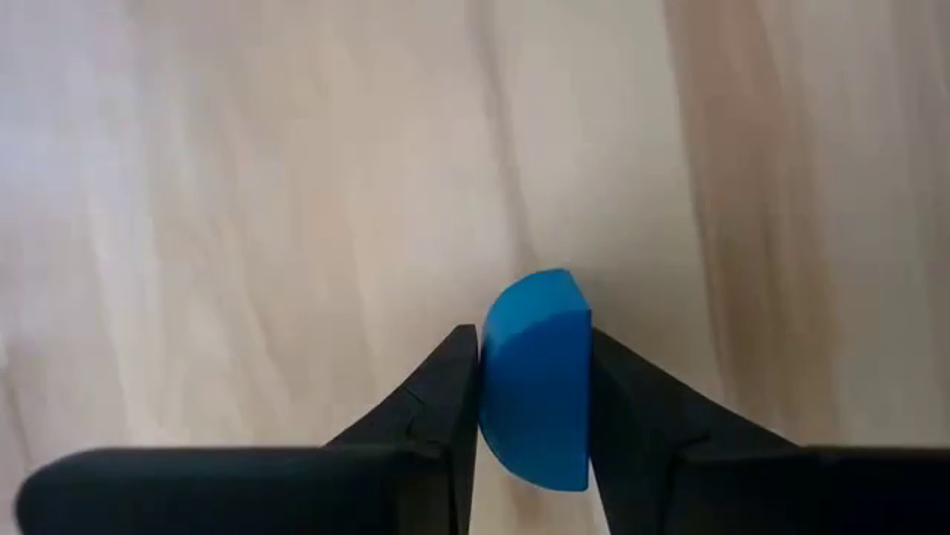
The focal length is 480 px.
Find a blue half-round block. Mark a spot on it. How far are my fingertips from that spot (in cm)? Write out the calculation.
Where the fingertips would meet: pixel (523, 355), depth ≈ 11.0 cm
Blue half-round block: pixel (536, 349), depth ≈ 9.0 cm
Forward = object depth - fingertip depth = 9.0 - 11.0 = -2.0 cm
Right of the fingertips ≈ 0.1 cm
Down from the fingertips ≈ -0.4 cm
Straight-line distance = √(forward² + right² + down²) = √((-2.0)² + 0.1² + (-0.4)²) = 2.0 cm
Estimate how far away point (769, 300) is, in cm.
11.4
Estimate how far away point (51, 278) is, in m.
0.161
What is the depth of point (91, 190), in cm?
15.5
